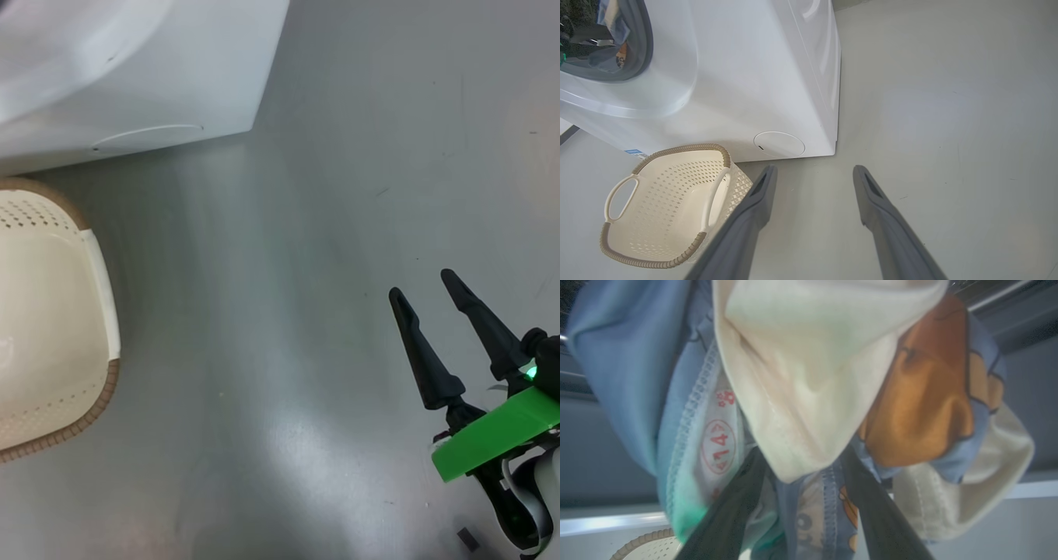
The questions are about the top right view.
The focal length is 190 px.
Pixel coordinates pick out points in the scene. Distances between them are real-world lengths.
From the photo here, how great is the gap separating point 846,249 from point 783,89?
0.284 metres

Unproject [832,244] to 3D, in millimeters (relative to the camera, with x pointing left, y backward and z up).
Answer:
(-43, -338, -186)

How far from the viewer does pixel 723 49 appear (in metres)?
0.222

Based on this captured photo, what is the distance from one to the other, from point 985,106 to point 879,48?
32.6cm

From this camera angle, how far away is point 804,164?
17.67 inches

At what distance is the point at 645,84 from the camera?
0.308m

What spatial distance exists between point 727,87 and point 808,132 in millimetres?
152

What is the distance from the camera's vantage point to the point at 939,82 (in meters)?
0.440

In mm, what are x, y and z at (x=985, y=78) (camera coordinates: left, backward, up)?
(-393, -406, 135)

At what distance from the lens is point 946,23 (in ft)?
1.765

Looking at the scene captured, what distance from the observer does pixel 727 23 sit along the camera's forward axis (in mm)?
194

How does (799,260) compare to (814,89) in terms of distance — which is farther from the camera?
(799,260)

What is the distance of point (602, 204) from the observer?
0.577 meters

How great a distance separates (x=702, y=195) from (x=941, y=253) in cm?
53.5

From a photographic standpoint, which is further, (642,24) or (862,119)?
(862,119)

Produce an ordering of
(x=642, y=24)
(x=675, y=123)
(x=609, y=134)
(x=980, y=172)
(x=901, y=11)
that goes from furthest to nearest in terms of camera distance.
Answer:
(x=901, y=11), (x=609, y=134), (x=675, y=123), (x=980, y=172), (x=642, y=24)

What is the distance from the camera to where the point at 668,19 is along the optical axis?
0.214 metres

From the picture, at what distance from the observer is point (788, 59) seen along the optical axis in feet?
0.735

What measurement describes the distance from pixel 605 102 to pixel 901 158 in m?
0.599

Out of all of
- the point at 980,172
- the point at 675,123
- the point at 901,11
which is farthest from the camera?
the point at 901,11

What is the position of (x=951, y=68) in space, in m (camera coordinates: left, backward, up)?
(-0.347, -0.452, 0.173)

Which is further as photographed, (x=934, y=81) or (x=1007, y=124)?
(x=934, y=81)

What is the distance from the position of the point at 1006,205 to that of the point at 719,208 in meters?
0.457
